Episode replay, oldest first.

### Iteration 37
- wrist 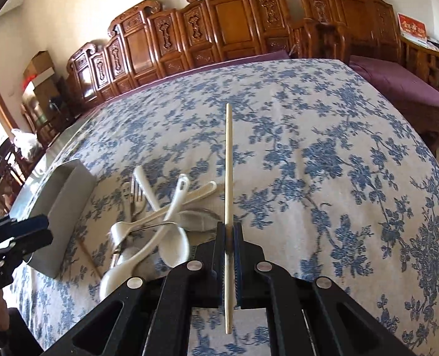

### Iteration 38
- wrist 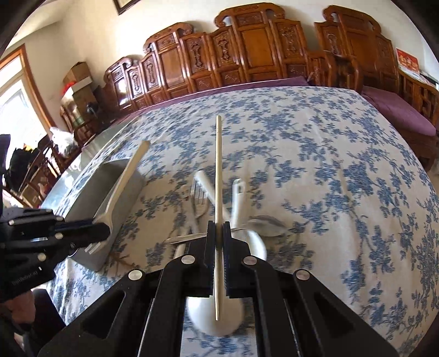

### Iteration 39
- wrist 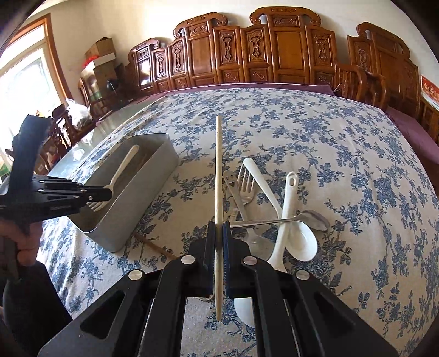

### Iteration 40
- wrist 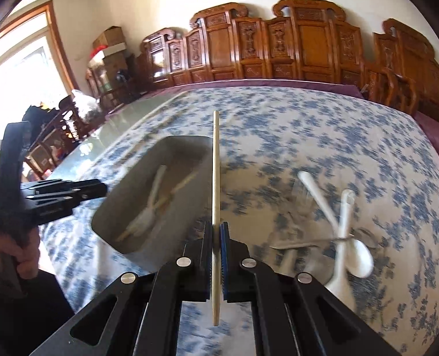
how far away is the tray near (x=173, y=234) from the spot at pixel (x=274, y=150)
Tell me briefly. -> That's roughly 22.2 centimetres.
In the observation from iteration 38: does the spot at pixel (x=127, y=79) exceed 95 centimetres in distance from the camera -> yep
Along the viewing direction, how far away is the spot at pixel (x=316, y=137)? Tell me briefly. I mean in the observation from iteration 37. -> Depth: 22.3 centimetres.
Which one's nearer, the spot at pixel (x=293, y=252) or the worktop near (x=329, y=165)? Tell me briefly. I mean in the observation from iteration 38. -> That's the spot at pixel (x=293, y=252).
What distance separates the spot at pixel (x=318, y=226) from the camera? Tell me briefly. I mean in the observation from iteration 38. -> That's 15.9 centimetres.
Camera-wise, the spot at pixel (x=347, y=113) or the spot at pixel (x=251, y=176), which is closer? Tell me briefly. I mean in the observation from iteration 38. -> That's the spot at pixel (x=251, y=176).
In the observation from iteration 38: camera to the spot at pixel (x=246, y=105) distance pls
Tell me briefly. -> It's roughly 43.4 centimetres from the lens.
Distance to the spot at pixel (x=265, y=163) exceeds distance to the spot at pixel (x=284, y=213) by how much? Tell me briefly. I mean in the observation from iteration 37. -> Just about 4.9 centimetres.
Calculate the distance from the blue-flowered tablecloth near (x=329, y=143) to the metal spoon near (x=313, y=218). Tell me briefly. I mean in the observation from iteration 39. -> About 18.0 centimetres apart.
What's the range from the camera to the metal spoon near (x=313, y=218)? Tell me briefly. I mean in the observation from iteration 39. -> 17.3 centimetres, roughly.
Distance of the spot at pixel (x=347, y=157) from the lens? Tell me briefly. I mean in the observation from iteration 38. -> I'd say 21.1 centimetres.
